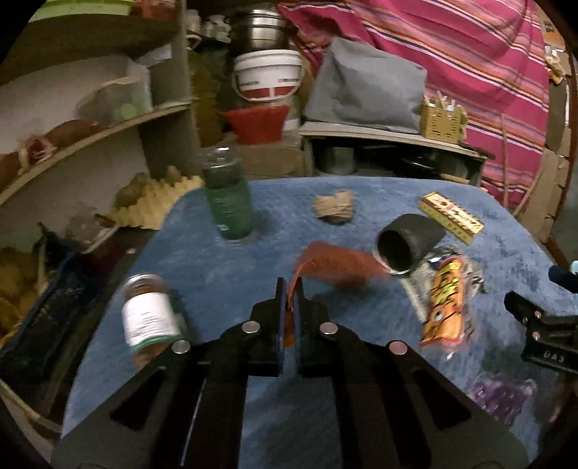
How wide is the crumpled brown paper seen at (x=333, y=207) from the gripper's point of view? Tell me briefly. -> Something like 58 mm.
Ranking the green bottle seen at (x=227, y=202) and the crumpled brown paper seen at (x=333, y=207) by distance from the camera, which comes out farther? Tell me briefly. -> The farther one is the crumpled brown paper.
The green bottle seen at (x=227, y=202) — how wide is it in reality? Tell me briefly. -> Best guess: 51 mm.
How far into the scene is the white-labelled jar seen at (x=150, y=317), counting from the camera? Tell me briefly. -> That's 148 mm.
